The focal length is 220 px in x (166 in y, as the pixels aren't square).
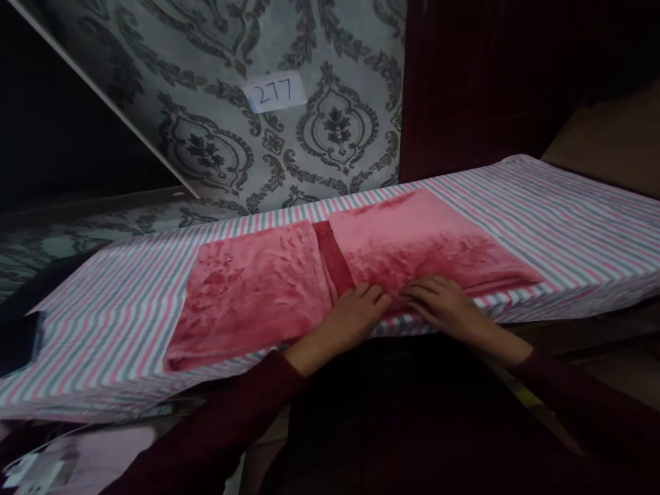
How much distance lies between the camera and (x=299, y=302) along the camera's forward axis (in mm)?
389

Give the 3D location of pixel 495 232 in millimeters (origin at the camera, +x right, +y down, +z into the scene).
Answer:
(368, -45, 474)

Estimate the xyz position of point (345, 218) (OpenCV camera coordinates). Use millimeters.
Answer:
(40, -93, 543)

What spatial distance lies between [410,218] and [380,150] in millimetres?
328

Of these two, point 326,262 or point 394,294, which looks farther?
point 326,262

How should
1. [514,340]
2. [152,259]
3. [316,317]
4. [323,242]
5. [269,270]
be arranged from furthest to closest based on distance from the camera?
[152,259] → [323,242] → [269,270] → [316,317] → [514,340]

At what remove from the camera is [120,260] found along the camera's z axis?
0.65 metres

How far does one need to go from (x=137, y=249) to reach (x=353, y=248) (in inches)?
25.53

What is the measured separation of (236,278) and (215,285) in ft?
0.15

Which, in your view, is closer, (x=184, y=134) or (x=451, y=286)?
(x=451, y=286)

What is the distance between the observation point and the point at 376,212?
1.756 feet

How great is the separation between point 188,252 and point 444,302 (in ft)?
2.09

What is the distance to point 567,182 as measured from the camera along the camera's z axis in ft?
1.90

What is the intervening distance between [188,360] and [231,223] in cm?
47.8

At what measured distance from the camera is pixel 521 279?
34.1cm

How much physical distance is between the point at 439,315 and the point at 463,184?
1.860 ft

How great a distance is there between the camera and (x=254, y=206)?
73.8cm

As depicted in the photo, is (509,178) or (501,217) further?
(509,178)

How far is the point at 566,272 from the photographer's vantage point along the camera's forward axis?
1.219 feet

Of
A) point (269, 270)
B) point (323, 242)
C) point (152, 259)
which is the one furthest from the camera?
point (152, 259)

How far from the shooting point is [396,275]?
386mm

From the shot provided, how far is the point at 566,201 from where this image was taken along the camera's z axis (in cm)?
51.7

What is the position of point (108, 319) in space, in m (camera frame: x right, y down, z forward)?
(-0.460, 0.197, 0.487)
